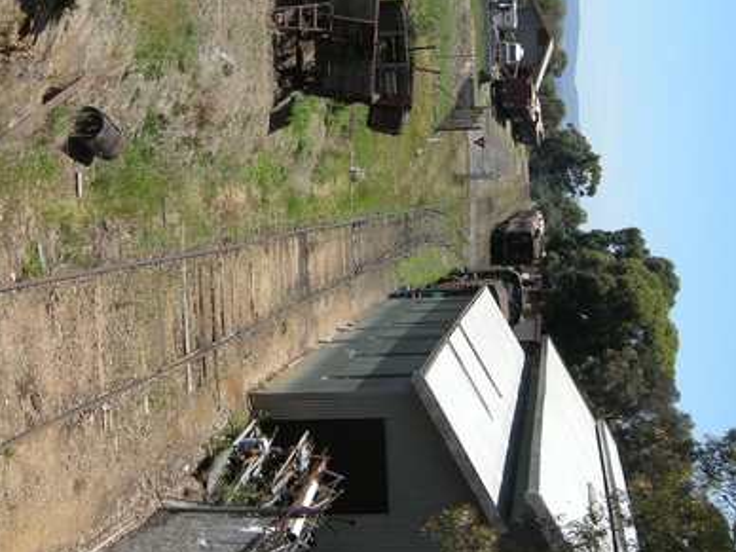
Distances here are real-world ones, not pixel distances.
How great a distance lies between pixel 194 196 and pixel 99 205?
319cm

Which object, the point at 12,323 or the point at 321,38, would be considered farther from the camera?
the point at 321,38

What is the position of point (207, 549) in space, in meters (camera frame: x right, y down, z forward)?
(-2.13, 3.65, 15.05)

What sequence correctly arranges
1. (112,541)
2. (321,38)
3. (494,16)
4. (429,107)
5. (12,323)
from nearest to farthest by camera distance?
1. (12,323)
2. (112,541)
3. (321,38)
4. (429,107)
5. (494,16)

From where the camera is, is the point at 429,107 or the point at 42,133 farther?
the point at 429,107

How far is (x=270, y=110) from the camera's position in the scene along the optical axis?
808 inches

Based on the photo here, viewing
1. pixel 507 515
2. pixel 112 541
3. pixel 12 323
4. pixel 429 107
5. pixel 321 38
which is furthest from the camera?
pixel 429 107

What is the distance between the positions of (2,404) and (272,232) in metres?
9.49

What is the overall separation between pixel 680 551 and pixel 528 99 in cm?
3590

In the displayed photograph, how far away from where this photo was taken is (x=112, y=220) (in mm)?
14884

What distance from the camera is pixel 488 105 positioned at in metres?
42.9

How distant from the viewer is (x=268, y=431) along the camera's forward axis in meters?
19.3

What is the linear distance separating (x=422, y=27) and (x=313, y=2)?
9.73 m

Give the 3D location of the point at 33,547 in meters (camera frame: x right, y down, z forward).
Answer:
(-3.82, 3.08, 12.97)

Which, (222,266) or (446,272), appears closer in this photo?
(222,266)

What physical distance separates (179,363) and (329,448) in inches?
141

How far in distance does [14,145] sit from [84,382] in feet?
10.5

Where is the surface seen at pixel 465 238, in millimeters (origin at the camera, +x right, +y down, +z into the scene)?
(3713, -1457, 40764)

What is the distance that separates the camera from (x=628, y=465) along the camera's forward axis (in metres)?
33.5

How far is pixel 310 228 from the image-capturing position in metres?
23.3

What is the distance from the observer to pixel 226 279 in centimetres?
1878

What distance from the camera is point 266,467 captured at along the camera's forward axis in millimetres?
18515

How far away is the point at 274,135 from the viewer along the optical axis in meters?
21.1
